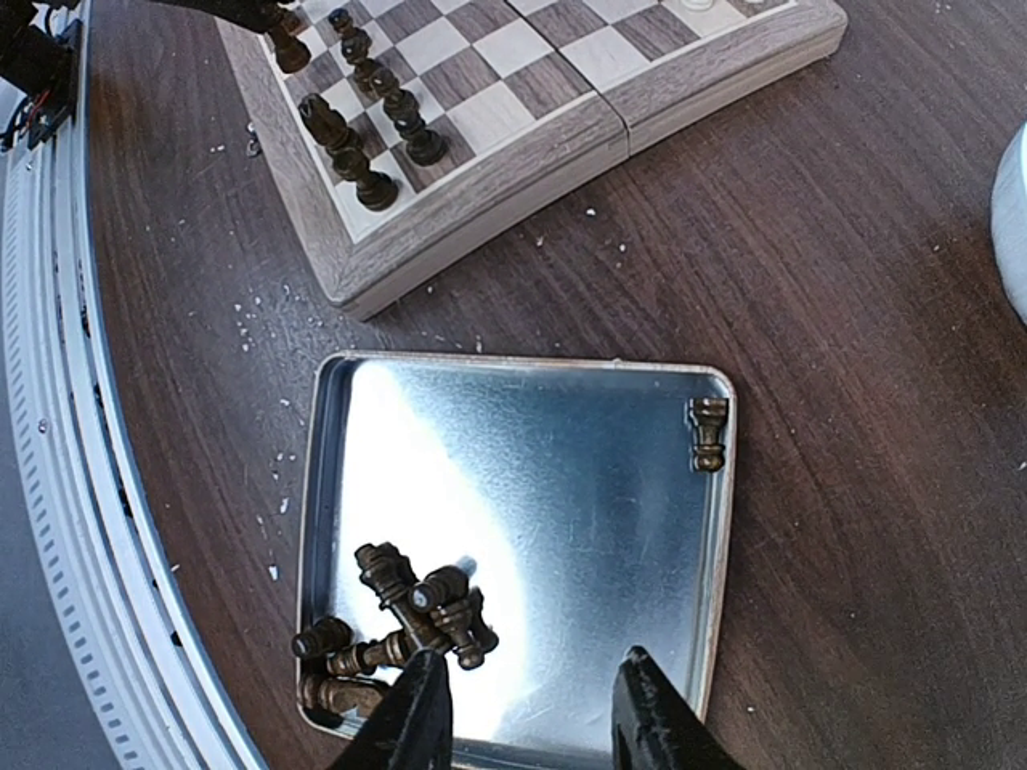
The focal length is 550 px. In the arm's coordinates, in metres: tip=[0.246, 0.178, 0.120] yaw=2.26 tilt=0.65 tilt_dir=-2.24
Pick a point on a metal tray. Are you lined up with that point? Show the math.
Metal tray: pixel (543, 472)
Going straight down, the gripper lands at: (576, 584)
Gap right in the picture ~ -0.011 m
Gap up in the picture ~ 0.044 m
Picture right, in the arm's axes = (cos(yaw), sin(yaw)) = (cos(2.26), sin(2.26)) = (-0.636, 0.772)
Picture up, in the arm's axes = (-sin(yaw), cos(yaw)) = (-0.772, -0.636)
Move = gap right * picture right + gap up * picture up = -0.011 * (-0.636, 0.772) + 0.044 * (-0.772, -0.636) = (-0.027, -0.036) m
Target = tip + move = (0.246, 0.178) + (-0.027, -0.036) = (0.219, 0.142) m
Length of the move = sqrt((-0.027)**2 + (-0.036)**2) = 0.045 m
Lined up (within 0.02 m)? 0.045 >= 0.02, so no
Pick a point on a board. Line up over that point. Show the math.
Board: pixel (543, 92)
Going straight down, the gripper lands at: (576, 584)
Gap right in the picture ~ -0.003 m
Gap up in the picture ~ 0.201 m
Picture right, in the arm's axes = (cos(yaw), sin(yaw)) = (cos(2.26), sin(2.26)) = (-0.636, 0.772)
Picture up, in the arm's axes = (-sin(yaw), cos(yaw)) = (-0.772, -0.636)
Move = gap right * picture right + gap up * picture up = -0.003 * (-0.636, 0.772) + 0.201 * (-0.772, -0.636) = (-0.153, -0.130) m
Target = tip + move = (0.246, 0.178) + (-0.153, -0.130) = (0.093, 0.048) m
Length of the move = sqrt((-0.153)**2 + (-0.130)**2) = 0.201 m
Lined up already (within 0.02 m)? 0.201 >= 0.02, so no
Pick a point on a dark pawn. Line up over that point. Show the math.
Dark pawn: pixel (426, 145)
Going straight down, the gripper lands at: (576, 584)
Gap right in the picture ~ -0.052 m
Gap up in the picture ~ 0.175 m
Picture right, in the arm's axes = (cos(yaw), sin(yaw)) = (cos(2.26), sin(2.26)) = (-0.636, 0.772)
Picture up, in the arm's axes = (-sin(yaw), cos(yaw)) = (-0.772, -0.636)
Move = gap right * picture right + gap up * picture up = -0.052 * (-0.636, 0.772) + 0.175 * (-0.772, -0.636) = (-0.102, -0.151) m
Target = tip + move = (0.246, 0.178) + (-0.102, -0.151) = (0.144, 0.027) m
Length of the move = sqrt((-0.102)**2 + (-0.151)**2) = 0.182 m
Lined up already (within 0.02 m)? 0.182 >= 0.02, so no
